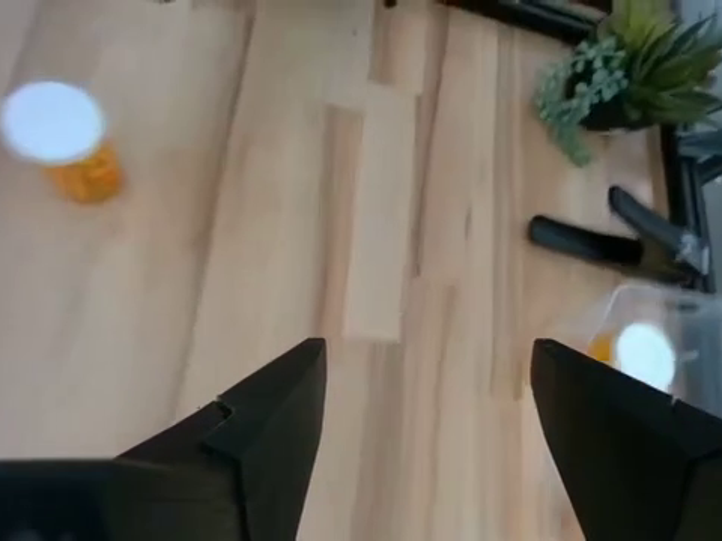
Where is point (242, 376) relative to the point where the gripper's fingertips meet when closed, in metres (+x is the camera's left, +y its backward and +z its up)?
(0.091, -0.201, -0.047)

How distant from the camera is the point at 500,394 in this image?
0.344m

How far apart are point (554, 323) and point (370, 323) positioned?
14.7cm

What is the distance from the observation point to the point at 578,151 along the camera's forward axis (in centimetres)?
41.4

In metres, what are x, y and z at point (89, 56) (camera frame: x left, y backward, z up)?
(0.184, -0.342, 0.146)

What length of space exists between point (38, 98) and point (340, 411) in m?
0.242

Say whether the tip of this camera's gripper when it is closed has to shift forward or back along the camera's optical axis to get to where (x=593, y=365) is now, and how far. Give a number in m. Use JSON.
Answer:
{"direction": "back", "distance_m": 0.022}

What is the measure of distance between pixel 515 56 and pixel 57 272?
400 mm

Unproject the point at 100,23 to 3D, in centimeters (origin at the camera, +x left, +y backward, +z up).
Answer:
(18.1, -35.1, 17.3)

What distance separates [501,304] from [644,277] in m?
0.138

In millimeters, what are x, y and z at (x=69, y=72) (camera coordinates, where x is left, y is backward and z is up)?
(194, -336, 132)

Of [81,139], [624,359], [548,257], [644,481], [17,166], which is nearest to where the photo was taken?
[644,481]

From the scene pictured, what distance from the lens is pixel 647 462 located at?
0.064 metres

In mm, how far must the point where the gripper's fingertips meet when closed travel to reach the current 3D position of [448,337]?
244

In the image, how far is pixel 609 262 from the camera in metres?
0.385

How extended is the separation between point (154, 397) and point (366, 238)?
0.559 ft

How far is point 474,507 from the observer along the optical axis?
0.318 m

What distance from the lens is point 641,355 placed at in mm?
295

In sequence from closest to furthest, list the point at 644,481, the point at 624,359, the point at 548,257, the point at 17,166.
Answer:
the point at 644,481
the point at 624,359
the point at 17,166
the point at 548,257

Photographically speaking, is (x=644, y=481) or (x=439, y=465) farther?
(x=439, y=465)

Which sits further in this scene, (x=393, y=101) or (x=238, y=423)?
(x=393, y=101)

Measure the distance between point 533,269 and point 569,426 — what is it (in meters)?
0.309

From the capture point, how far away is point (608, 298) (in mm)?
301

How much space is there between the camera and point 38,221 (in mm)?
307

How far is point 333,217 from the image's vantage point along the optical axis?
35.1 cm

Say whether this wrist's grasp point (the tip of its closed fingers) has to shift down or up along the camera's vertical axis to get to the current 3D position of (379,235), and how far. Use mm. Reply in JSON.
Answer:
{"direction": "up", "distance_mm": 45}
